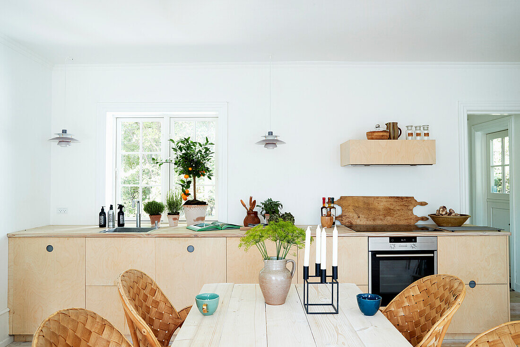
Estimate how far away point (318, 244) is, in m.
1.587
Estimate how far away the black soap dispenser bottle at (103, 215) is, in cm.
347.3
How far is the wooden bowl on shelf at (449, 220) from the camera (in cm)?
327.9
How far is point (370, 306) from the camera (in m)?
1.585
